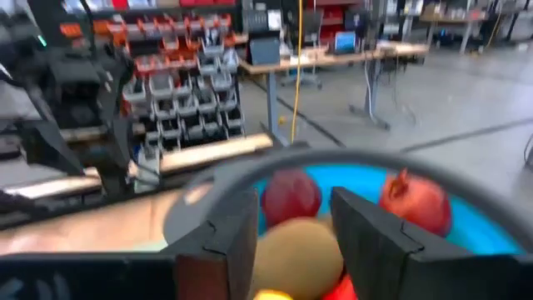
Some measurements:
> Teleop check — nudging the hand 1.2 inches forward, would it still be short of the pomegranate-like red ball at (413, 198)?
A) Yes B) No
A) Yes
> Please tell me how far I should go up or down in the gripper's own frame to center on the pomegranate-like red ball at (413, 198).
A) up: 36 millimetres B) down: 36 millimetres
B) down: 36 millimetres
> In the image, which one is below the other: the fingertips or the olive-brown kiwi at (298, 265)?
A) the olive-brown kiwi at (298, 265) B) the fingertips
A) the olive-brown kiwi at (298, 265)
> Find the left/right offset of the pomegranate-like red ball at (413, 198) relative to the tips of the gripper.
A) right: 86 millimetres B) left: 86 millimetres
A) right: 86 millimetres
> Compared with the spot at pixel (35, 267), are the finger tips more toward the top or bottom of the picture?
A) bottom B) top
B) top
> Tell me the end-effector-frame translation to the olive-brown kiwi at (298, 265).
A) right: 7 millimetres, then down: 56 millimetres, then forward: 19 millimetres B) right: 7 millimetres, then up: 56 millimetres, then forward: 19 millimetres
A) right: 7 millimetres, then down: 56 millimetres, then forward: 19 millimetres
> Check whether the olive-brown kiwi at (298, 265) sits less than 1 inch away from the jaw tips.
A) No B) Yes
A) No
